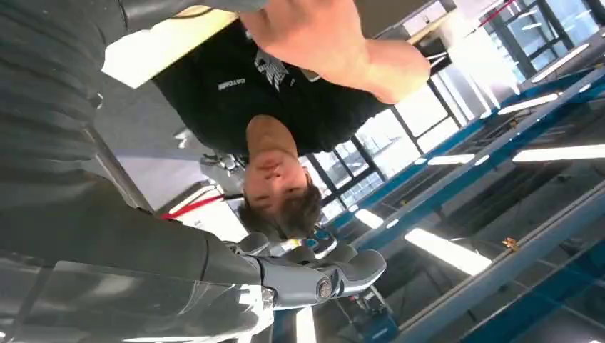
Report the depth value at the spot at (209, 213). Answer in metres. 5.04
